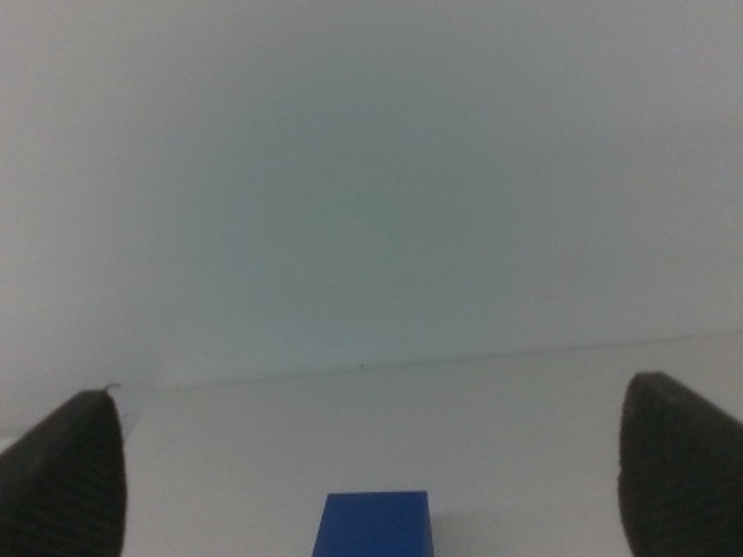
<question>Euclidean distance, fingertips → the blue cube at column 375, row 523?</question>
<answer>28.5 centimeters in a straight line.</answer>
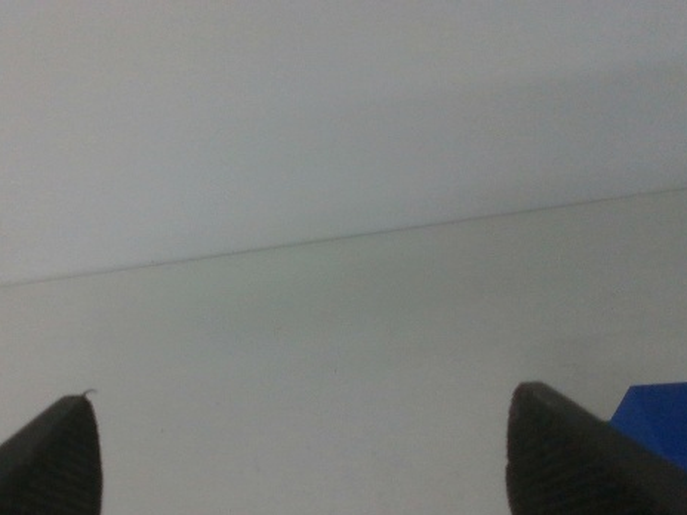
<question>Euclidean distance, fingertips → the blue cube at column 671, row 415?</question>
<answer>37.8 centimeters in a straight line.</answer>
